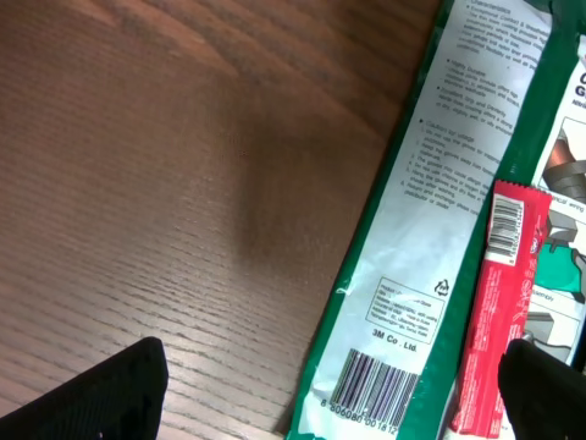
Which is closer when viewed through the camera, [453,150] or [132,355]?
[132,355]

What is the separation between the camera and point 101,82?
19.5 centimetres

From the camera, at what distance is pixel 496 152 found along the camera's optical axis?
0.19 m

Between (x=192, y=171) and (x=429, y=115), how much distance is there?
0.12 m

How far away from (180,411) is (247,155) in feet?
0.42

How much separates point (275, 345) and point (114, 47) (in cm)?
16.3

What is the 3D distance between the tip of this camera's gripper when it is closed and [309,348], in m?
0.11

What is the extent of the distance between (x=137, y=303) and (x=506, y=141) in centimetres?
19.7

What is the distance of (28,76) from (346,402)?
0.701 ft

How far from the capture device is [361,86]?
19.9cm

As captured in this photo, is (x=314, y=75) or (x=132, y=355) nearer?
(x=132, y=355)

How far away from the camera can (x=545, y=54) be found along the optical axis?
0.19 meters

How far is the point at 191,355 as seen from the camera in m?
0.20

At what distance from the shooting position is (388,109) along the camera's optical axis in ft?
0.66

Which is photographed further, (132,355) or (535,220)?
(535,220)

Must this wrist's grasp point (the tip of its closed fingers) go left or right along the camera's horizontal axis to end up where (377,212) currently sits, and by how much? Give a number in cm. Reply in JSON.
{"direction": "right", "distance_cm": 3.4}

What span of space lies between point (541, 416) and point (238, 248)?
0.485ft

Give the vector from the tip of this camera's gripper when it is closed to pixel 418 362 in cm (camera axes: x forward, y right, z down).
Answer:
(9.2, 5.3, 3.5)

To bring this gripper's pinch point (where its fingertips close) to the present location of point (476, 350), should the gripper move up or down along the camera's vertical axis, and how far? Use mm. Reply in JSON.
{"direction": "down", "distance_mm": 29}

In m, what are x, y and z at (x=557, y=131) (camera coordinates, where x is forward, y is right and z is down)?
(0.189, 0.135, -0.045)

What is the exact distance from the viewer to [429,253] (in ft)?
0.61

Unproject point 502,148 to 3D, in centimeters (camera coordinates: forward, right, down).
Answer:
(18.8, 10.4, -3.6)

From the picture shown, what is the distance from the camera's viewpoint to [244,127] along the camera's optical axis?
198 mm

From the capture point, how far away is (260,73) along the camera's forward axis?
0.20 m

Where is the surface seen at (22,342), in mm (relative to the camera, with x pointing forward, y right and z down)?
(196, -125, 57)
